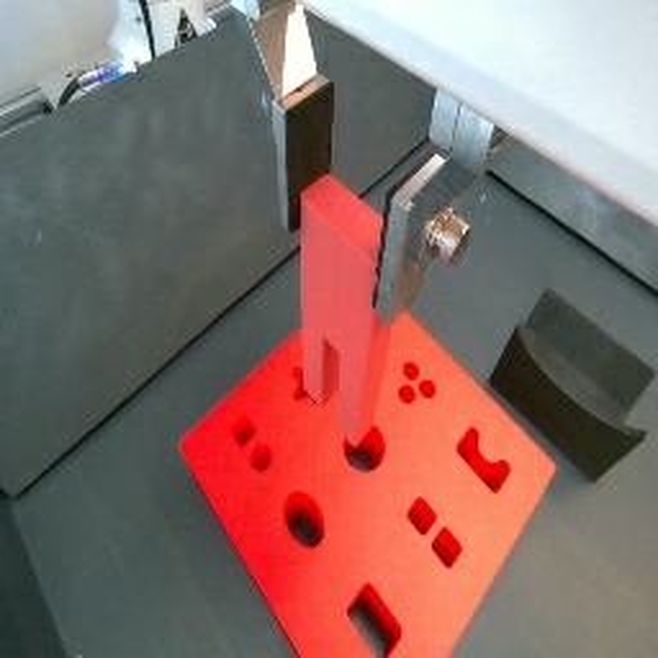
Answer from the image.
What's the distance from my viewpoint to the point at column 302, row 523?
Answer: 34.9 centimeters
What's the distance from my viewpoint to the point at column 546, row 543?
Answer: 35.5 centimeters
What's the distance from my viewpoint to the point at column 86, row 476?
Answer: 37.5 centimeters
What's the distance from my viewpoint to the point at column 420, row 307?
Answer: 47.0 centimeters
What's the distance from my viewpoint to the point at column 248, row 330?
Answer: 45.1 centimeters
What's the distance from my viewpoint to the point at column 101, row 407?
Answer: 39.1 centimeters
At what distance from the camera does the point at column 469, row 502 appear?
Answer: 32.0 centimeters
